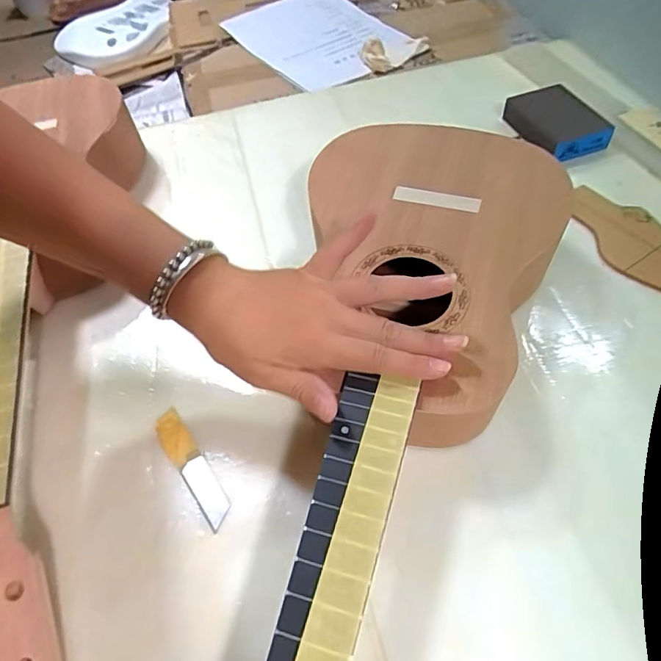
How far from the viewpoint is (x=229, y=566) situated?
315 mm

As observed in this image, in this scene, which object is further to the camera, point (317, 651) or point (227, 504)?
point (227, 504)

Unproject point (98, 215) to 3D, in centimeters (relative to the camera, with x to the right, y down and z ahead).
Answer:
(-13.6, -6.7, 29.6)

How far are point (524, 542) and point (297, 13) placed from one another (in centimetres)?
84.3

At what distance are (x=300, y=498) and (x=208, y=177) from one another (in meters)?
0.379

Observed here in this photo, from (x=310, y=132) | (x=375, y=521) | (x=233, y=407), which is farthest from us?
(x=310, y=132)

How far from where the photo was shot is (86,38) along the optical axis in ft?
4.912

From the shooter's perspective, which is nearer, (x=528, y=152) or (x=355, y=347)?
(x=355, y=347)

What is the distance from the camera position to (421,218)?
15.31 inches

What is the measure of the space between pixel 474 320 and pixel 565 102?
36.2cm

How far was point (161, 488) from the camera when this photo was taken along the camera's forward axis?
35.3 cm

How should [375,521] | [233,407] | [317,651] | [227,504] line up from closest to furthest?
1. [317,651]
2. [375,521]
3. [227,504]
4. [233,407]

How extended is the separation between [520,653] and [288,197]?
42.3cm

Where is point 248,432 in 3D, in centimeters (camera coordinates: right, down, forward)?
(-6.0, 7.5, 37.2)

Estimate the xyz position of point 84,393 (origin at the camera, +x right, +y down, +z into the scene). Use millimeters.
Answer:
(-199, 51, 407)

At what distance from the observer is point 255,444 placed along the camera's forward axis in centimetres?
36.7

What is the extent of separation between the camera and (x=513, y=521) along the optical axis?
32.1cm

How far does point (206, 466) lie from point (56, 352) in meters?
0.187

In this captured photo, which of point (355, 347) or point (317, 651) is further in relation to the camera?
point (355, 347)

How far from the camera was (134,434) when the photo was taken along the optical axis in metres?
0.380

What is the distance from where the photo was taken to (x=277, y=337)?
0.972 ft

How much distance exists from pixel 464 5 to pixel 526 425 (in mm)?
743

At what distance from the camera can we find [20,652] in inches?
10.94
